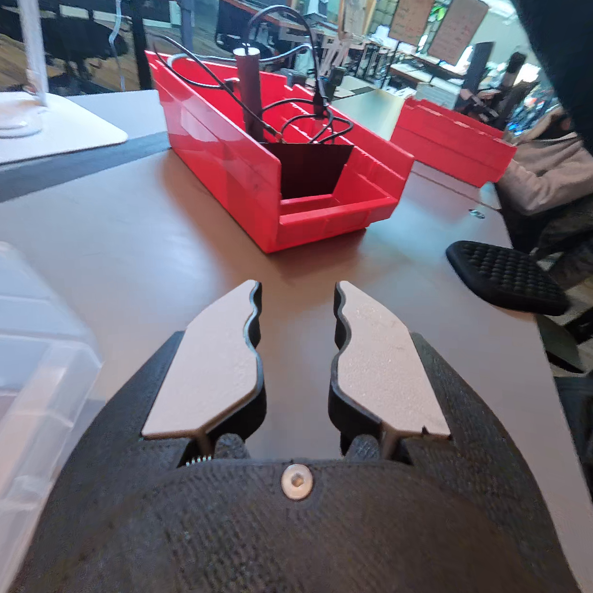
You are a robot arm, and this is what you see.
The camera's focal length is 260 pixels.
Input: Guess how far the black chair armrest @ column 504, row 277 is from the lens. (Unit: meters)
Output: Approximately 0.361 meters
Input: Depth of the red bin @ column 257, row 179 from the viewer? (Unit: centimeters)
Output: Approximately 24.0 centimeters
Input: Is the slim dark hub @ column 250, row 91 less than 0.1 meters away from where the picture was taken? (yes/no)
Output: No
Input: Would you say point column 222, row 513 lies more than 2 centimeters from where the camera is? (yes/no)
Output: Yes
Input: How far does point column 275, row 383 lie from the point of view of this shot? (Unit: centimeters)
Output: Approximately 19.9 centimeters
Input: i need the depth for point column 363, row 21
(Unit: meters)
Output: Approximately 1.004 meters
